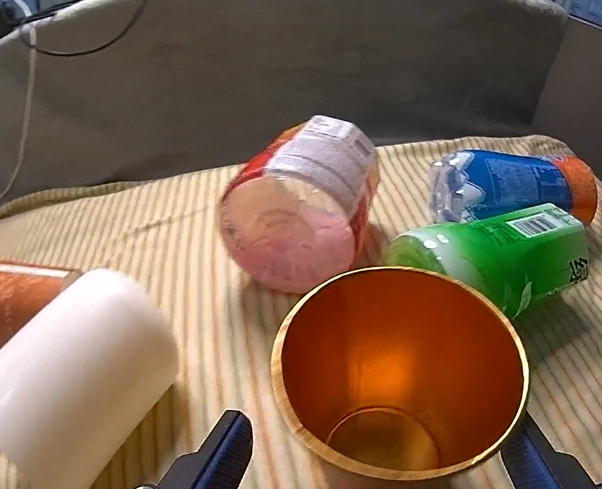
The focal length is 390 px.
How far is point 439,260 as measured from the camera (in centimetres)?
16.1

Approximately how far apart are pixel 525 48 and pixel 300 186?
0.400 m

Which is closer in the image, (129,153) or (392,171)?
(392,171)

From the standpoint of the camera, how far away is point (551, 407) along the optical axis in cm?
15.6

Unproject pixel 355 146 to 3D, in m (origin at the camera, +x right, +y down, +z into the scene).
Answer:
(0.032, -0.060, 0.236)

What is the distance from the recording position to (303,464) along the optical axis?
0.495 feet

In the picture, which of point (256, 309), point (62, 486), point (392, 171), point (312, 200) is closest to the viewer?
point (62, 486)

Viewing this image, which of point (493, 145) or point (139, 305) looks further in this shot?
point (493, 145)

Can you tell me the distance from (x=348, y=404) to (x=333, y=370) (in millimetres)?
26

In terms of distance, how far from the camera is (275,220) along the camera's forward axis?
0.204m

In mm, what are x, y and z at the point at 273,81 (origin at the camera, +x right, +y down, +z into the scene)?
(-34, -168, 380)

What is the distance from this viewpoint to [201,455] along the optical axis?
0.086 metres

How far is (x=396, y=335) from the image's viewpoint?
134 millimetres

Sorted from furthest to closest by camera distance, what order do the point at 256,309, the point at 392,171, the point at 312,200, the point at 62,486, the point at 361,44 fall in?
1. the point at 361,44
2. the point at 392,171
3. the point at 256,309
4. the point at 312,200
5. the point at 62,486

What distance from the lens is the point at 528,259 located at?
0.562ft

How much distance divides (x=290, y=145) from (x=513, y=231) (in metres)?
0.127

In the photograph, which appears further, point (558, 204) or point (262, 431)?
point (558, 204)

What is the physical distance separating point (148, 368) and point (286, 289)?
0.098 metres

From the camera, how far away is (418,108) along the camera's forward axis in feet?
1.394

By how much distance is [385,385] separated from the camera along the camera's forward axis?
0.146 metres

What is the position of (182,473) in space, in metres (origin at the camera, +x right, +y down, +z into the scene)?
(-0.031, 0.052, 0.079)

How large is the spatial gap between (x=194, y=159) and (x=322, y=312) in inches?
12.84

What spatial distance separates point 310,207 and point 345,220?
1.9 centimetres
